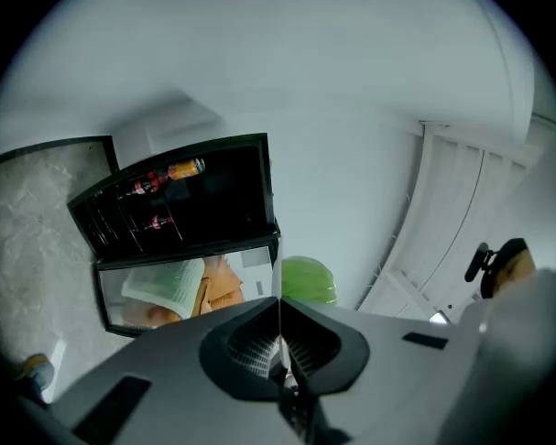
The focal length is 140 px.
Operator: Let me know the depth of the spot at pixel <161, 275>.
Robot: 52.3 centimetres.
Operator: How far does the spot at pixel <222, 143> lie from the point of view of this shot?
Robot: 37.0 centimetres.
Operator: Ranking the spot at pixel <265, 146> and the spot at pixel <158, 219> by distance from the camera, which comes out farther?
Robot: The spot at pixel <158, 219>.
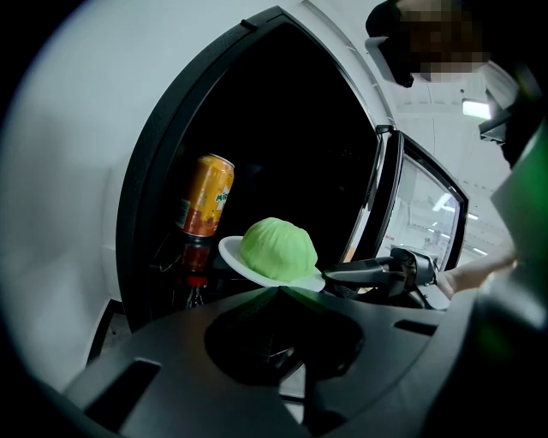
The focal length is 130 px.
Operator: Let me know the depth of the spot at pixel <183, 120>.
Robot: 7.4 centimetres.
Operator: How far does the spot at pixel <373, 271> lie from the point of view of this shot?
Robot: 14.0 centimetres.
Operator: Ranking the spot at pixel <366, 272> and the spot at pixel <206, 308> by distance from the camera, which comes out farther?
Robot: The spot at pixel <366, 272>.
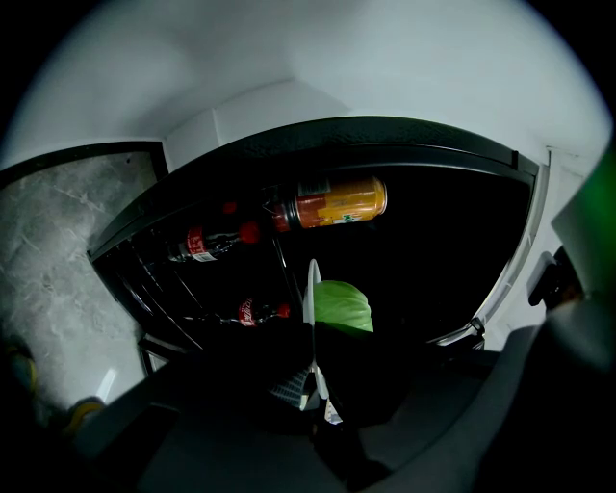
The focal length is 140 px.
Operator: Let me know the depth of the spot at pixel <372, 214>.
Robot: 15.1 centimetres.
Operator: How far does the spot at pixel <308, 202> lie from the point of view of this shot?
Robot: 14.4 centimetres.
